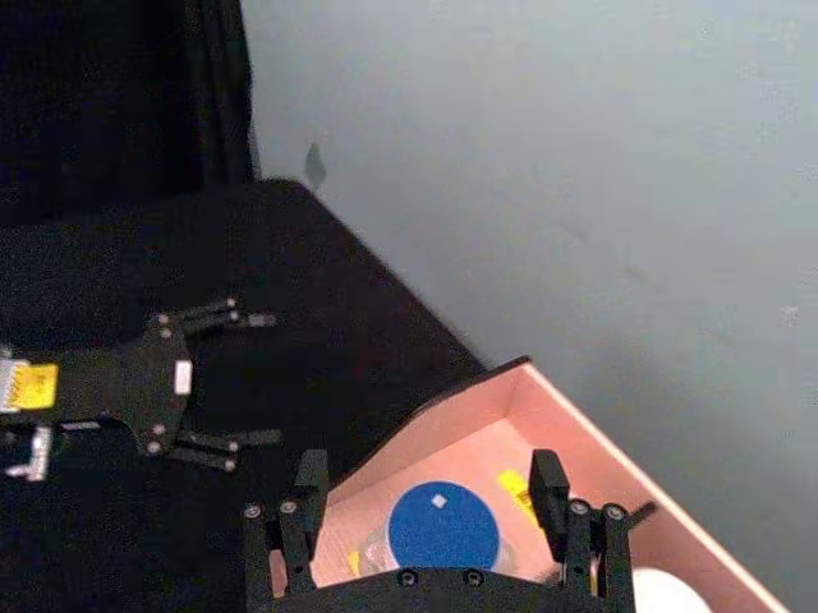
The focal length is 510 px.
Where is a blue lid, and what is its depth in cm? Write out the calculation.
Location: (441, 526)
Edges: (389, 523), (496, 526)
Apparent size = sqrt((496 - 389)**2 + (526 - 523)**2) = 107 px
Real size ~ 5.0 cm
Depth = focal length * real size / apparent size = 510 * 5.0 / 107 = 23.8 cm
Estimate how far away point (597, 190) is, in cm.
34.1
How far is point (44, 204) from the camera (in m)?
0.769
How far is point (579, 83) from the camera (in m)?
0.326
